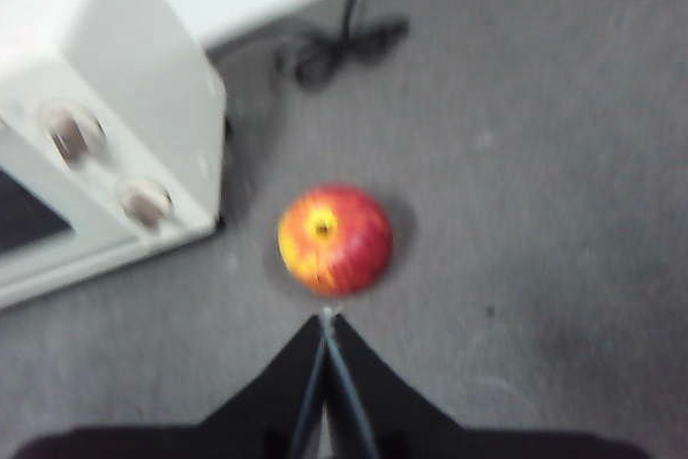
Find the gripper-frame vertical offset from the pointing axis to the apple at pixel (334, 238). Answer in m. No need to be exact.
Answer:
0.05 metres down
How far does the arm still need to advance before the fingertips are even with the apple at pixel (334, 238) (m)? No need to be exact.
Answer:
Around 0.19 metres
